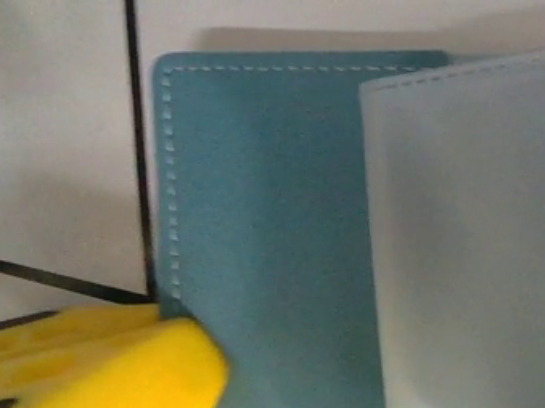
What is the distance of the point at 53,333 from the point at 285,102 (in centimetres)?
7.2

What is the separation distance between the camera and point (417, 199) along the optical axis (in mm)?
95

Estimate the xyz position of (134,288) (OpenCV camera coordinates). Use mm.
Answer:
(-32, 20, 157)

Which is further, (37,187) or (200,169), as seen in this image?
(37,187)

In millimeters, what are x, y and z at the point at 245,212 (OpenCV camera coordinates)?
(-5, 2, 120)

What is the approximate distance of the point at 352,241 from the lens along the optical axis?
0.11 m

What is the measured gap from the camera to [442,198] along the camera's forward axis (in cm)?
9.2

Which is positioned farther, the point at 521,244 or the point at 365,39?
the point at 365,39

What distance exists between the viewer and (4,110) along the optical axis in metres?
0.18

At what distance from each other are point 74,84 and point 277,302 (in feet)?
0.25

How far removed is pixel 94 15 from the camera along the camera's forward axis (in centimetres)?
14.9

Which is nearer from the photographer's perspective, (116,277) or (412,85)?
(412,85)

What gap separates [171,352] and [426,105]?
0.07 m

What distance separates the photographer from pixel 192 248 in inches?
5.00

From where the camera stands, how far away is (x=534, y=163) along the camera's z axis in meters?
0.08

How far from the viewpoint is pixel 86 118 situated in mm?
157

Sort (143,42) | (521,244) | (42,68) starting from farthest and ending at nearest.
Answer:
(42,68) > (143,42) > (521,244)

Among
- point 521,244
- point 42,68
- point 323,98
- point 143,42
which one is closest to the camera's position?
point 521,244

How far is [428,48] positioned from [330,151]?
0.02m

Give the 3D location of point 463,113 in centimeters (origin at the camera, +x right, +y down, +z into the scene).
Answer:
(2.7, -1.3, 8.9)

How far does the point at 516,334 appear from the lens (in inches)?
3.48

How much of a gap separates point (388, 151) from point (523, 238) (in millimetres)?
25

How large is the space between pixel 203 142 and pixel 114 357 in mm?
42
